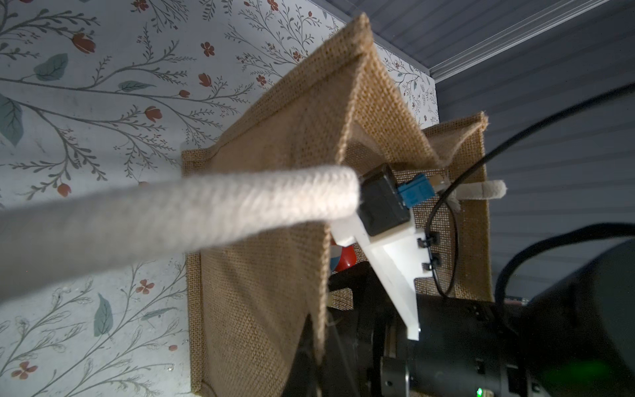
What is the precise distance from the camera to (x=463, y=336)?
0.410ft

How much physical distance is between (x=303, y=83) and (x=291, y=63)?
1.080 ft

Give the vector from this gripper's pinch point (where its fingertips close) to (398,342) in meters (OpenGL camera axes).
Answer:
(0.046, -0.025, -0.029)

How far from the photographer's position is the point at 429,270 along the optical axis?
0.14 meters

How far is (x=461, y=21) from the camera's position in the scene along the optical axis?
1.796 feet

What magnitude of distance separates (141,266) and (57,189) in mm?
94

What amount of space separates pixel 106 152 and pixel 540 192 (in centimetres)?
87.5

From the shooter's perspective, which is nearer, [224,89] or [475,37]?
[224,89]

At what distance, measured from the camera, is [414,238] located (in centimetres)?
12.8

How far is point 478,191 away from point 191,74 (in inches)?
12.94

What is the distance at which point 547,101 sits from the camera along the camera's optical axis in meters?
0.56

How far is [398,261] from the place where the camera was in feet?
0.42

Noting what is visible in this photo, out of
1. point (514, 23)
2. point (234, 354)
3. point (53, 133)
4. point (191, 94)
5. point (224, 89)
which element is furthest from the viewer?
point (514, 23)

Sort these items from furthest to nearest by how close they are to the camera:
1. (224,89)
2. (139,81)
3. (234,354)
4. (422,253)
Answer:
(224,89) > (139,81) > (234,354) > (422,253)

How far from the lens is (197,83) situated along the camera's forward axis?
0.28m

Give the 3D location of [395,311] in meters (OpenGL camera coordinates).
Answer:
(0.048, -0.066, -0.137)

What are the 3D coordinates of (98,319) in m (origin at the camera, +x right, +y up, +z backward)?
(-0.203, -0.106, -0.205)

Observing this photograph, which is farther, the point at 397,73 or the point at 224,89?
the point at 397,73

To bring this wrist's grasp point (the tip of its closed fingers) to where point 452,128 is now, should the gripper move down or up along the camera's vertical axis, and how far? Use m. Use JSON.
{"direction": "up", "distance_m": 0.099}

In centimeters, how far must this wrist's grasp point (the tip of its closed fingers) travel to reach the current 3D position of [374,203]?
6.2

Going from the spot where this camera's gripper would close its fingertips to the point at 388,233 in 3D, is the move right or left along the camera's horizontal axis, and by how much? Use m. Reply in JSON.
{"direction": "right", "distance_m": 0.039}

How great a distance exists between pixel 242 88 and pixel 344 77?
28.4 centimetres

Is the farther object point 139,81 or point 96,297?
point 139,81

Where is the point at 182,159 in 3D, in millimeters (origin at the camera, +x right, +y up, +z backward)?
(-155, 42, -257)

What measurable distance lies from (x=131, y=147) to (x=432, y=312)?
11.95 inches

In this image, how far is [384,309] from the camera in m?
0.14

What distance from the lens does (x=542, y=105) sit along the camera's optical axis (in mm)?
567
